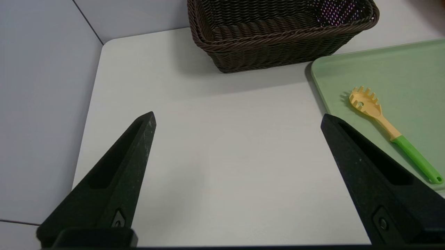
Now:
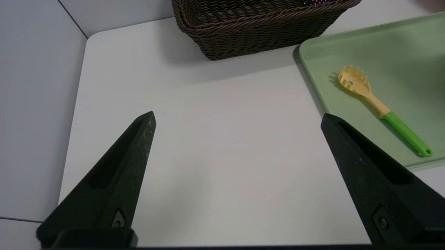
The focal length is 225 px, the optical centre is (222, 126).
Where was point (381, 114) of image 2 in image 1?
[392, 138]
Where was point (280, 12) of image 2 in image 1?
[295, 32]
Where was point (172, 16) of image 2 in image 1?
[187, 26]
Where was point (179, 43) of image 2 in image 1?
[193, 54]
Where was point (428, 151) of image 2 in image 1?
[439, 178]
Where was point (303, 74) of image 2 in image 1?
[314, 92]
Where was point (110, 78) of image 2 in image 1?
[123, 85]
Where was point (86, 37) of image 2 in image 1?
[102, 43]
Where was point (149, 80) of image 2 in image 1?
[161, 89]
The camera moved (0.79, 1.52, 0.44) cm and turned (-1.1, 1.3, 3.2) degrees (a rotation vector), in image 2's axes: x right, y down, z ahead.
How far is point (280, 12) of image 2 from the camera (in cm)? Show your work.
Match in image 1: (295, 32)
Lens distortion: small
Corrected for the turn = (295, 32) rotated by (1.1, -1.3, -3.2) degrees = (285, 24)
Parallax in y = 24 − 12 = 12 px
Pixels from centre = 24 − 126 = -102 px
Depth = (focal length × move down − pixels from centre × move ahead) / parallax = (225 × 1.52 − (-102) × 0.44) / 12 = (342 − (-44.88)) / 12 = 386.88 / 12 = 32.2 cm
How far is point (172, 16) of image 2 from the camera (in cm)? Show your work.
Match in image 1: (187, 26)
Lens distortion: small
Corrected for the turn = (187, 26) rotated by (1.1, -1.3, -3.2) degrees = (176, 23)
Parallax in y = 23 − 16 = 7 px, too small to triangulate
Depth by eye ≈ 51.5 cm
